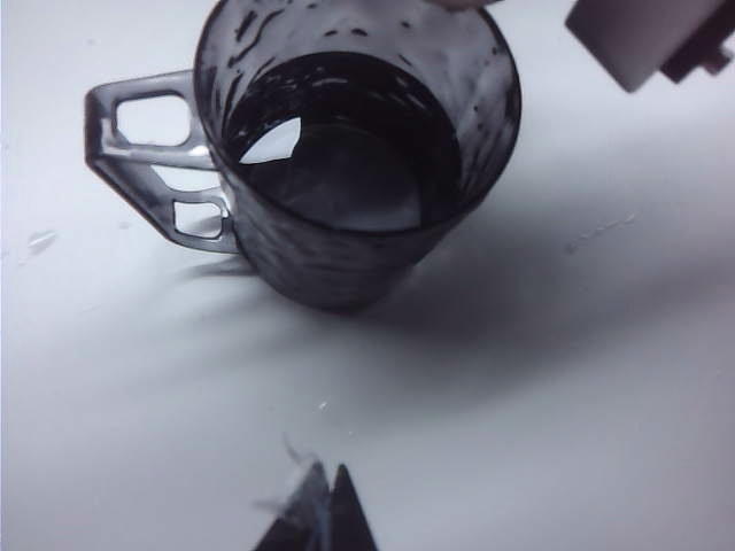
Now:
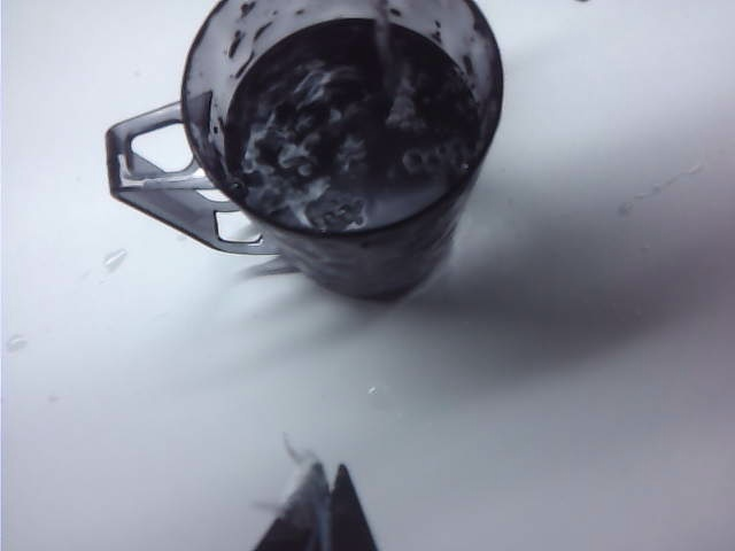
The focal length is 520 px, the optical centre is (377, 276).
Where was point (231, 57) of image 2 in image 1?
[238, 38]
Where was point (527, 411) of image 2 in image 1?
[475, 433]
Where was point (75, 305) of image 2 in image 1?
out of view
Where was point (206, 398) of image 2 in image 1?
[137, 405]
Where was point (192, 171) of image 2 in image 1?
[188, 148]
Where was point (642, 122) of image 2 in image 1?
[588, 171]
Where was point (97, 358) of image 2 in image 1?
[7, 351]
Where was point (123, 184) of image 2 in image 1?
[104, 151]
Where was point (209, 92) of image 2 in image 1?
[214, 68]
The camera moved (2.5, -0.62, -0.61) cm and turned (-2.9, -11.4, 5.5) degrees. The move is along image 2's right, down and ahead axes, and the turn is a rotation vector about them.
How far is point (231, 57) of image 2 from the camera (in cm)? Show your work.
In image 1: (238, 38)
Lens distortion: small
Without the rotation = (238, 38) rotated by (2.9, 11.4, -5.5) degrees = (320, 24)
Parallax in x = 320 - 231 = 89 px
Pixels from centre = 320 - 377 = -57 px
Depth = (focal length * move right - pixels from centre * move ahead) / parallax = (520 * 2.5 - (-57) * (-0.61)) / 89 = (1300 - 34.77) / 89 = 1265.23 / 89 = 14.2 cm
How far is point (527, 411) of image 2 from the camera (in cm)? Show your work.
In image 1: (475, 433)
Lens distortion: small
Without the rotation = (475, 433) rotated by (2.9, 11.4, -5.5) degrees = (600, 398)
Parallax in x = 600 - 527 = 73 px
Pixels from centre = 600 - 377 = 223 px
Depth = (focal length * move right - pixels from centre * move ahead) / parallax = (520 * 2.5 - 223 * (-0.61)) / 73 = (1300 - (-136.03)) / 73 = 1436.03 / 73 = 19.7 cm
